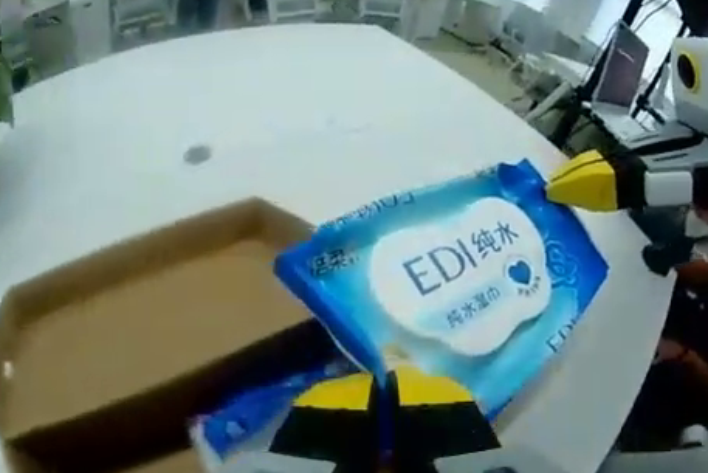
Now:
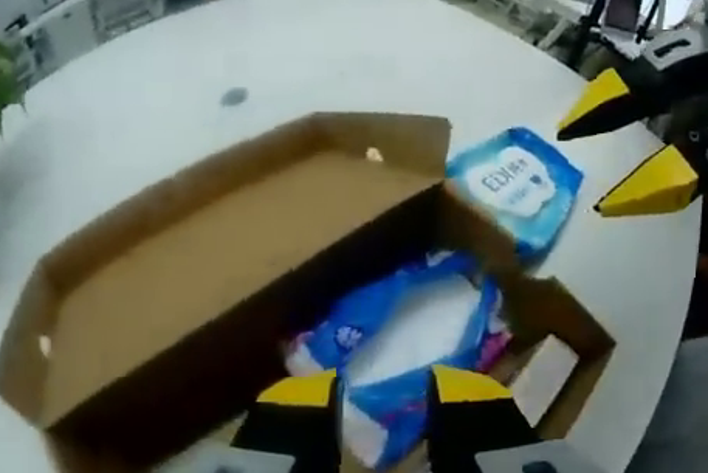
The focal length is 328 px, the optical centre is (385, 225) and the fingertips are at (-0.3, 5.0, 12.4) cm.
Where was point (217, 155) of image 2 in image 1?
[159, 230]
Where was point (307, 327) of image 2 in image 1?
[208, 411]
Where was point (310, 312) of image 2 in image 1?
[211, 399]
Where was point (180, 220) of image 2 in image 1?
[125, 284]
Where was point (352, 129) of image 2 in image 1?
[275, 228]
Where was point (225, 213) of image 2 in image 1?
[161, 287]
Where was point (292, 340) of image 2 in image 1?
[194, 416]
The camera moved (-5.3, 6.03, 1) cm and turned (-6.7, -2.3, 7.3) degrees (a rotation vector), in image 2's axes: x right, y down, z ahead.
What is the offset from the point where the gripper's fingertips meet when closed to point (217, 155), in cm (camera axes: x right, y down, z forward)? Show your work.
Same point in image 1: (159, 230)
Lens distortion: too large to triangulate
Depth ≈ 24.8 cm
Right of the camera ≈ -14.2 cm
Down from the camera ≈ -5.9 cm
From the fingertips = (right, down, depth) − fingertips = (-14.2, -5.9, 24.8) − (-0.3, 5.0, 12.4) = (-13.9, -10.9, 12.4) cm
Between the fingers? no
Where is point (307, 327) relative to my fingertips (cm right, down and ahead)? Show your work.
Same point in image 1: (208, 411)
Lens distortion: too large to triangulate
Depth ≈ 18.6 cm
Right of the camera ≈ -4.7 cm
Down from the camera ≈ 6.1 cm
From the fingertips = (right, down, depth) − fingertips = (-4.7, 6.1, 18.6) − (-0.3, 5.0, 12.4) = (-4.4, 1.1, 6.2) cm
Between the fingers? no
